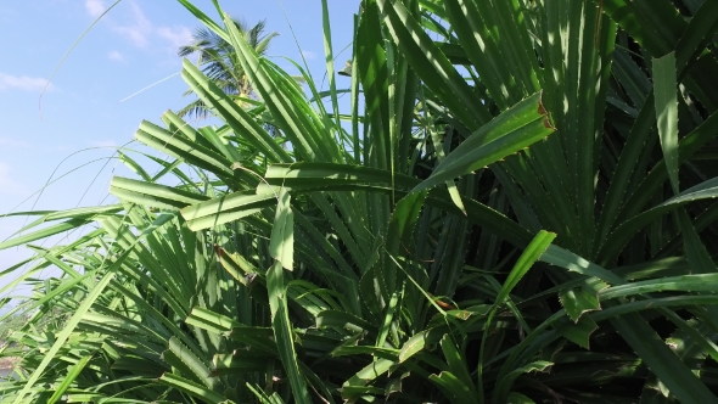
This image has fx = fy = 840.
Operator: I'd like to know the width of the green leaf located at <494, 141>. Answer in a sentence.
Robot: The green leaf located at <494, 141> is approximately 0.06 m in width.
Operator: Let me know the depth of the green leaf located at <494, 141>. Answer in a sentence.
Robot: Along the camera's viewing axis, the green leaf located at <494, 141> is 1.48 m out.
